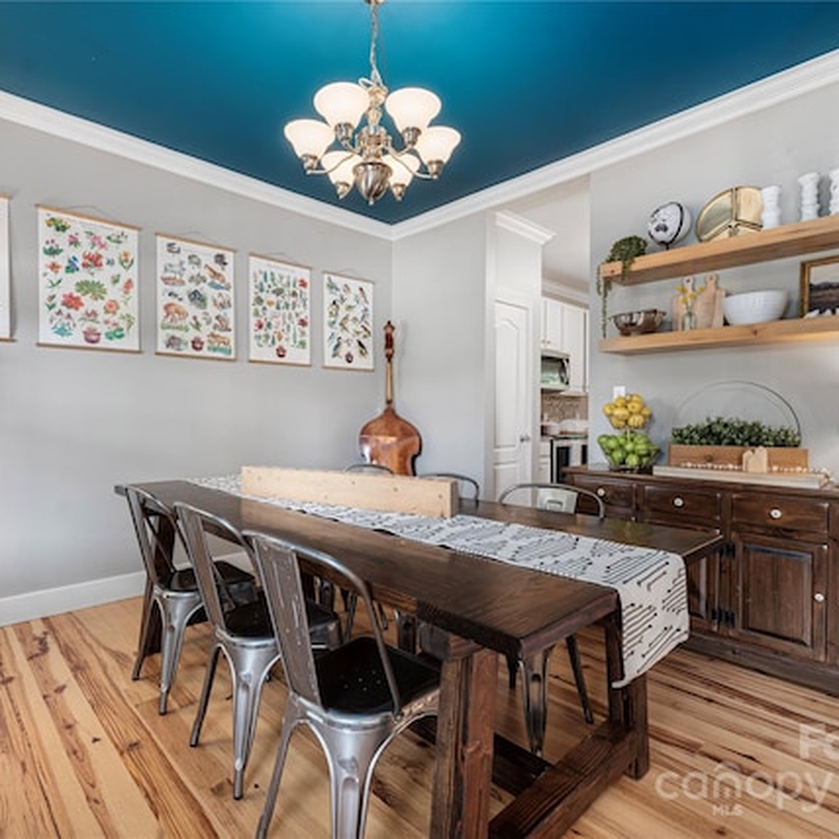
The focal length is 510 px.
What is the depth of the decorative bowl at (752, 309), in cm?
245.5
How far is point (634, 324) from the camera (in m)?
2.86
